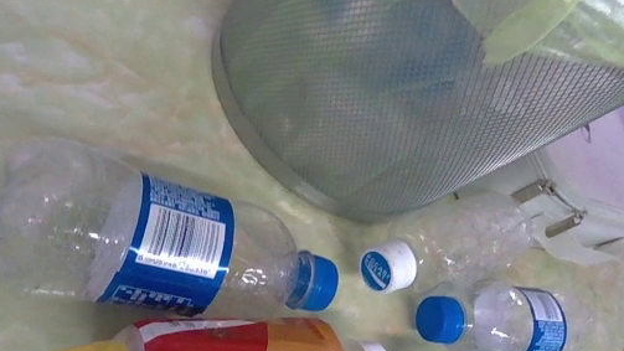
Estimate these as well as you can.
the white cap seen at (387, 263) span across:
3.4 centimetres
farther item, the white cap seen at (387, 263) vs the blue-labelled bottle seen at (78, 223):
the white cap
